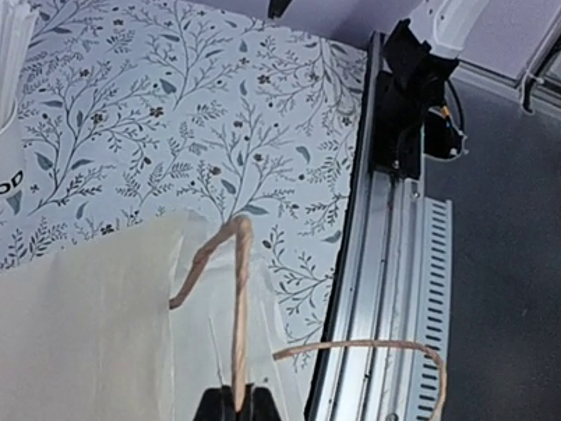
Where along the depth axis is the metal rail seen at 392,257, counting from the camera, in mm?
525 mm
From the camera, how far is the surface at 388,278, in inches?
20.1 in
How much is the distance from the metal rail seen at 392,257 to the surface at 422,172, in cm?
14.1 cm
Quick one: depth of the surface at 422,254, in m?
0.535 m
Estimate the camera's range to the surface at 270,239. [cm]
50.8 cm
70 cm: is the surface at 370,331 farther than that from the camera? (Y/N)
N
